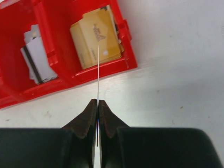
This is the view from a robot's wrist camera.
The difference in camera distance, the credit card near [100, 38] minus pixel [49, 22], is 3.6 cm.
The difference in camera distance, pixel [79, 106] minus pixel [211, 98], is 5.7 cm.
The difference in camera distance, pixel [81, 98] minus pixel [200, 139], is 27.6 cm.
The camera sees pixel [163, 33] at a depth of 26.5 cm.
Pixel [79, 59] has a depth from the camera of 28.6 cm.
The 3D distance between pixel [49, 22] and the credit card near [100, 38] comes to 8.8 cm.
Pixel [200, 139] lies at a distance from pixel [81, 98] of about 28.8 cm.
